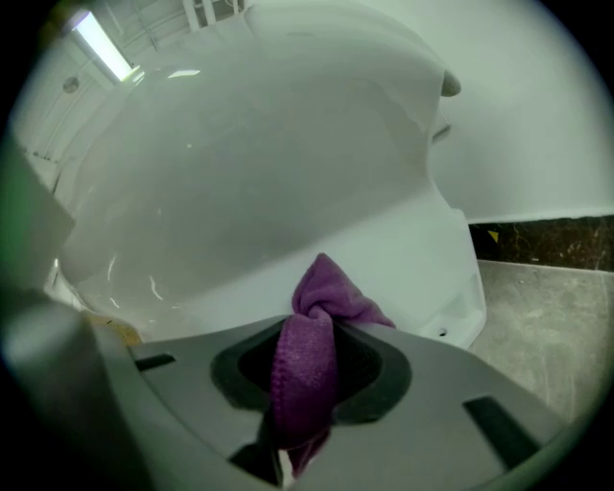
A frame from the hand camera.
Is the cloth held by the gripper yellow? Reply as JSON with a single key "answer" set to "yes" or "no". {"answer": "no"}
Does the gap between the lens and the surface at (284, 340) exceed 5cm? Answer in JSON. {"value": true}
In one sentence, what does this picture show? It shows a gripper holding a purple cloth close to a large, shiny white fixture, seen through a wide-angle lens.
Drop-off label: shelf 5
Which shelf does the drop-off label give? The label gives shelf 5.
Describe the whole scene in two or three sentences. A gray gripper in the foreground holds a bunched purple cloth in front of a large, glossy white fixture with a curved shape. A pale wall and gray floor are visible on the right, with a dark strip along the bottom of the wall. A bright elongated light shines at the upper left, and the corners of the image are black.
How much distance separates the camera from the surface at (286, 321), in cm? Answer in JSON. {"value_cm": 8.8}
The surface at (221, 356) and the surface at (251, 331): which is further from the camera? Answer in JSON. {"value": "surface at (251, 331)"}
